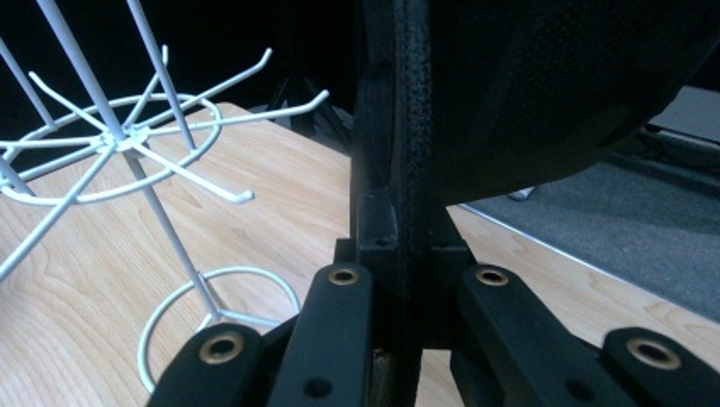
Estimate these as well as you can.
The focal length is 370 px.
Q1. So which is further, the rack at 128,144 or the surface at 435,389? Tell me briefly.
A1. The farther one is the surface at 435,389.

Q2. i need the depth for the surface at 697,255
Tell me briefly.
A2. 1.210 m or so.

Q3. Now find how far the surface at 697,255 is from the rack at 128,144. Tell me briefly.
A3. 1.616 m

